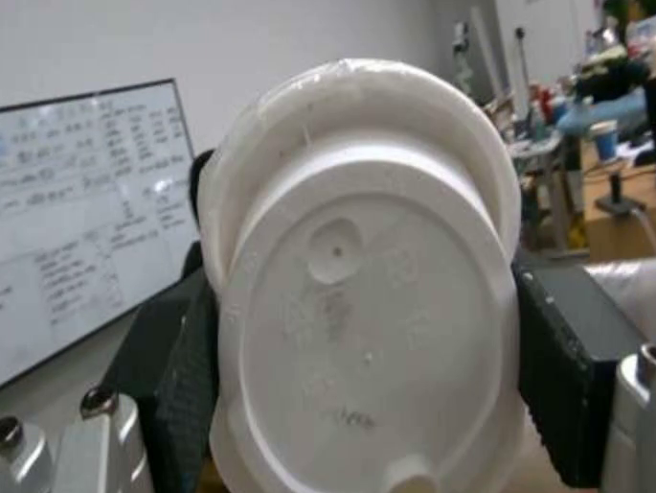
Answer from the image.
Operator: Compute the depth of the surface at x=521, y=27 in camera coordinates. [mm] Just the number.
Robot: 5215
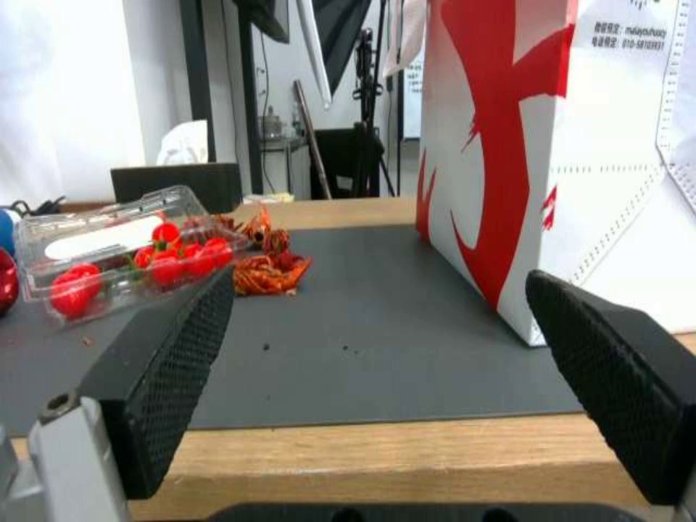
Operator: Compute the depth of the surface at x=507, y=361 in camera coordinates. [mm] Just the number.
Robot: 244
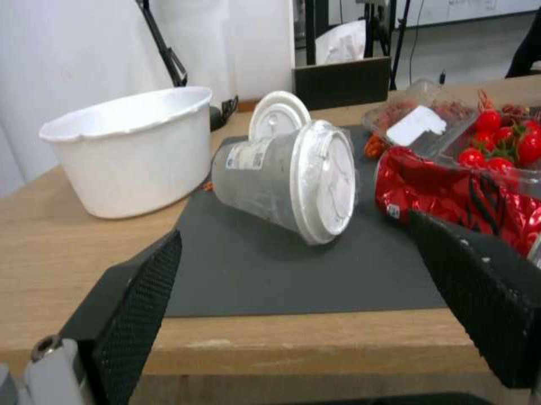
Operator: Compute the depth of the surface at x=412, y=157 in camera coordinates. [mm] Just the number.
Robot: 250
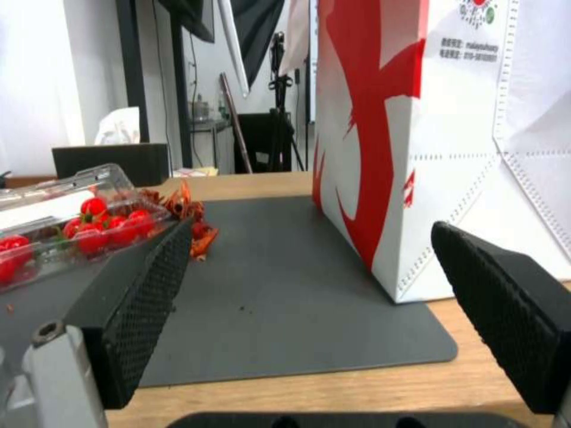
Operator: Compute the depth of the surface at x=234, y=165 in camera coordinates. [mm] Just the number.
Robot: 2719
